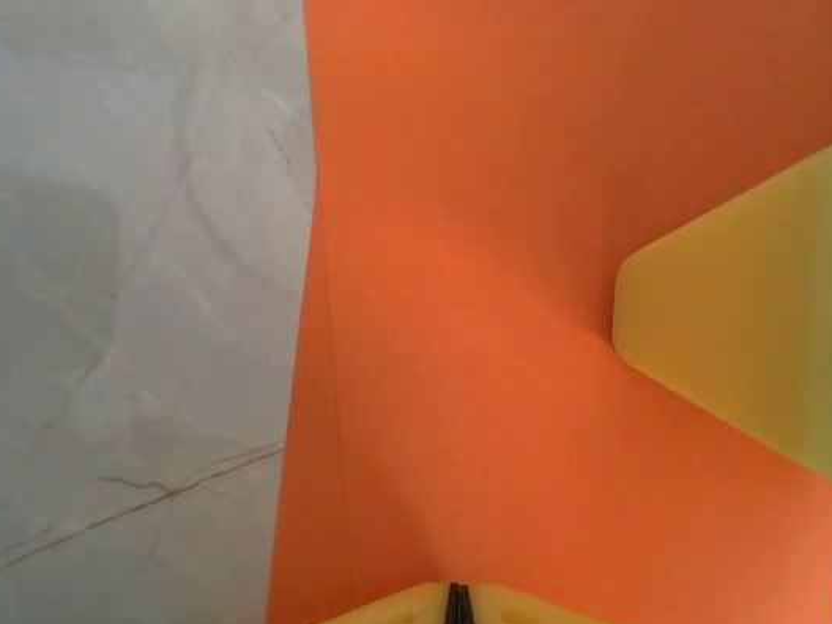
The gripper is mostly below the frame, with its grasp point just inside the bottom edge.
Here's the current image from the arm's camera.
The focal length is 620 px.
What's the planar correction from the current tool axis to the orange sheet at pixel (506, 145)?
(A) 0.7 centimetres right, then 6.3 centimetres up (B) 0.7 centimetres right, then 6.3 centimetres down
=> A
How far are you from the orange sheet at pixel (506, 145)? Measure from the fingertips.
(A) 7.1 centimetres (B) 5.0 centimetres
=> A
